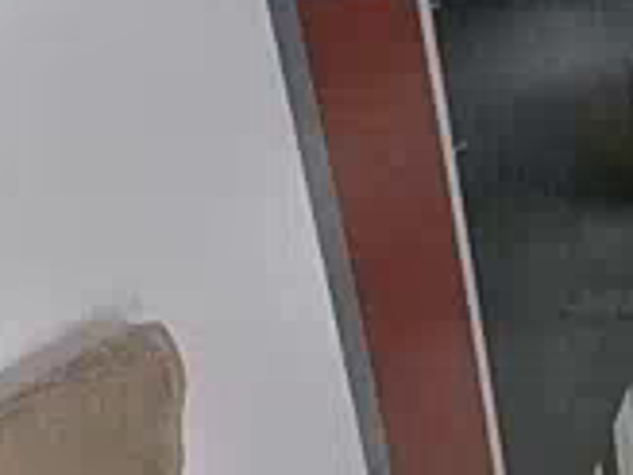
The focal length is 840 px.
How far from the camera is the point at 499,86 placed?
3.73 metres

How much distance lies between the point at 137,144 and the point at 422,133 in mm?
2553

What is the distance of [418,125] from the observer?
2928 mm

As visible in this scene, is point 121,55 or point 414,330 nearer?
point 121,55

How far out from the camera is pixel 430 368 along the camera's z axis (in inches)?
114.22

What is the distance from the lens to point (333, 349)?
0.61 metres

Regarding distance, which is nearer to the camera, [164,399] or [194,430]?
[164,399]

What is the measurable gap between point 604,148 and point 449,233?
2697 millimetres

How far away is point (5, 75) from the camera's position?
0.38 metres

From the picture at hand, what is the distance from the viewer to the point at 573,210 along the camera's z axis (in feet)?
15.46

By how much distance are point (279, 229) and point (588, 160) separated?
4.76m

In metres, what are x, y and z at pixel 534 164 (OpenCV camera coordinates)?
(0.975, -0.331, 4.136)

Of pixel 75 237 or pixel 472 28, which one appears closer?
pixel 75 237

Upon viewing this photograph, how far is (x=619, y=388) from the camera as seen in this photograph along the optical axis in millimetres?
5478

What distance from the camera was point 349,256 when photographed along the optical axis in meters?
2.42

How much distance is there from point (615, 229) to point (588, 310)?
0.95 m

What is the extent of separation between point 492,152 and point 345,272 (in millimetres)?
1409

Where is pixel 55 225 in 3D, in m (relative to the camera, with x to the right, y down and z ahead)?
(-0.128, -0.006, 0.397)

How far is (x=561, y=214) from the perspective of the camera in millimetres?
4505

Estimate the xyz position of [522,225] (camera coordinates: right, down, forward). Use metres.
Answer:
(0.882, -0.044, 3.926)

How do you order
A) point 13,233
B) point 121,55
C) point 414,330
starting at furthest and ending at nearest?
point 414,330, point 121,55, point 13,233

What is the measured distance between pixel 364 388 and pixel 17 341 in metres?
2.13

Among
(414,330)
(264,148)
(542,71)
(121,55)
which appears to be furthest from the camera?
(542,71)
